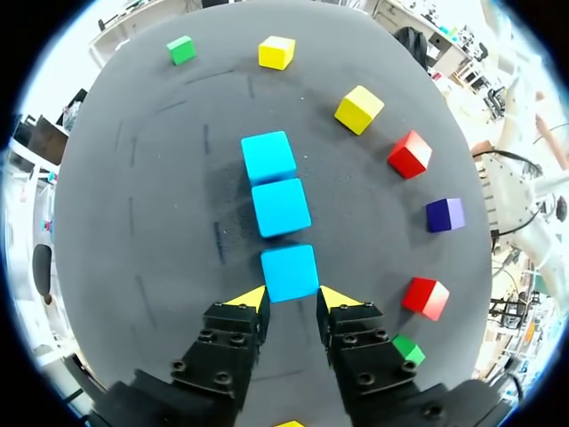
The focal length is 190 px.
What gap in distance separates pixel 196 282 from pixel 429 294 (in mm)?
186

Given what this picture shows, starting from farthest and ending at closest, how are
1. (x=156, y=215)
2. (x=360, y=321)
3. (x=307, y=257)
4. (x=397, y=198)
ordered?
(x=397, y=198) > (x=156, y=215) > (x=307, y=257) > (x=360, y=321)

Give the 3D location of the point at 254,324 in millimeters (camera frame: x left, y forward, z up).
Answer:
(16, 68, -45)

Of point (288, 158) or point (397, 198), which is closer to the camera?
point (288, 158)

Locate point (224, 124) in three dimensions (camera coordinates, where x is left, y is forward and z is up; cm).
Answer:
(6.0, 14.3, 8.1)

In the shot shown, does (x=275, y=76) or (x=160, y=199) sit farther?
(x=275, y=76)

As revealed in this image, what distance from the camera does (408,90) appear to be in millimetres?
188

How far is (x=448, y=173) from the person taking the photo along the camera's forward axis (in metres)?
0.171

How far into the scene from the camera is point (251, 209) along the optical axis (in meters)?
0.135

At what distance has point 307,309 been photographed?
129mm

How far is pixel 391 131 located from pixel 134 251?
10.87 inches

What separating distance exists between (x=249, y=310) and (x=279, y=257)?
0.036 metres

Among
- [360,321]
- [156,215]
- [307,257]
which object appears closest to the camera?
[360,321]

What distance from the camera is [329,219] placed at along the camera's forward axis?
14.2cm

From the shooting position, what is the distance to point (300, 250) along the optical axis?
10.3 centimetres

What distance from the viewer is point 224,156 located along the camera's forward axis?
0.139m

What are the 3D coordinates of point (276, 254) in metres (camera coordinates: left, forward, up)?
(0.009, 0.101, -0.021)

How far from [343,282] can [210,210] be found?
0.380 ft

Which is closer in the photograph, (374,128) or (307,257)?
(307,257)

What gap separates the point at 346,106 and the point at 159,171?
0.562 feet

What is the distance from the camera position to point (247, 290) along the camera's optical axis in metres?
0.126

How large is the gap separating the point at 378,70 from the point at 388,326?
12.45 inches

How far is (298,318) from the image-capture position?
5.01 inches
